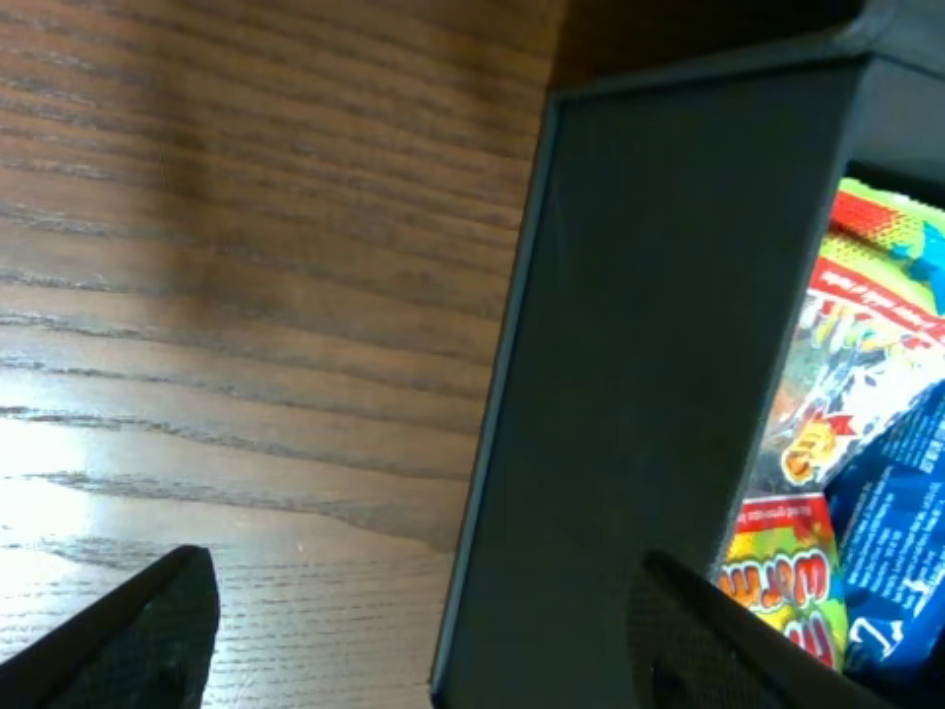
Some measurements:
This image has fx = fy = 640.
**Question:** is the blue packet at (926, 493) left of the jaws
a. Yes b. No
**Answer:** b

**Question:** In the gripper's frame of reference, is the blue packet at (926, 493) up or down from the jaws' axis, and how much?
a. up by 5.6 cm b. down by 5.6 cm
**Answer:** b

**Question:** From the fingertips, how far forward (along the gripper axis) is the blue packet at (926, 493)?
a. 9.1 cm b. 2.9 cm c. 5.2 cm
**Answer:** a

